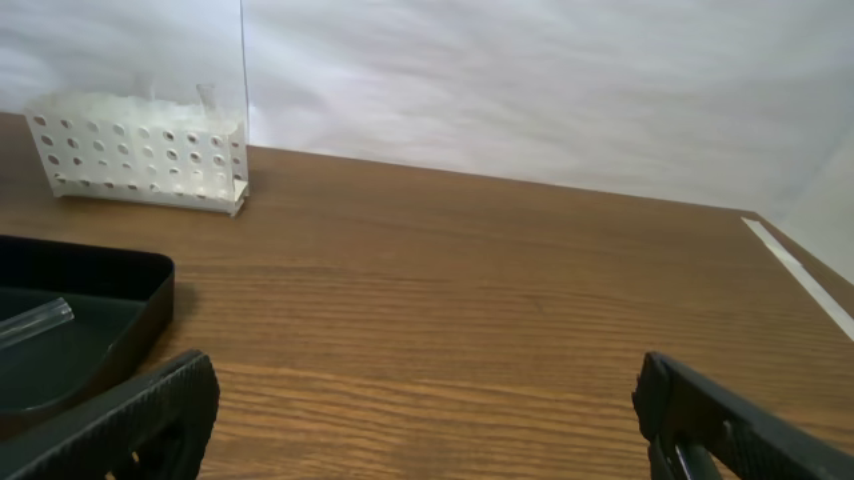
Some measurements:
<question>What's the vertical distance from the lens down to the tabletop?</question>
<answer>The camera is at 24.7 cm.</answer>
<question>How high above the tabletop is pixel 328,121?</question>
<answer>Its height is 4.6 cm.</answer>
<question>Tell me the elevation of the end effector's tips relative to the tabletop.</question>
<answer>The tips are 17.0 cm up.</answer>
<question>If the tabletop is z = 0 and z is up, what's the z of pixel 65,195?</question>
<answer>It's 0.0 cm up.</answer>
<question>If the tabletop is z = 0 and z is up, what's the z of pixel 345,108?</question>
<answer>Its height is 6.7 cm.</answer>
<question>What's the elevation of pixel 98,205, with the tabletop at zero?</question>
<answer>Its height is 0.0 cm.</answer>
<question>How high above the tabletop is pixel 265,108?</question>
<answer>Its height is 5.3 cm.</answer>
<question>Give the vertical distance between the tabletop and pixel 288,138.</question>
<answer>It's 1.6 cm up.</answer>
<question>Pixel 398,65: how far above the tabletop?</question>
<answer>Its height is 13.3 cm.</answer>
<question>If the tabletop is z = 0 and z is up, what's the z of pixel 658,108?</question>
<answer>Its height is 13.2 cm.</answer>
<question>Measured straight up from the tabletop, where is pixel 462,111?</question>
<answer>It's 8.6 cm up.</answer>
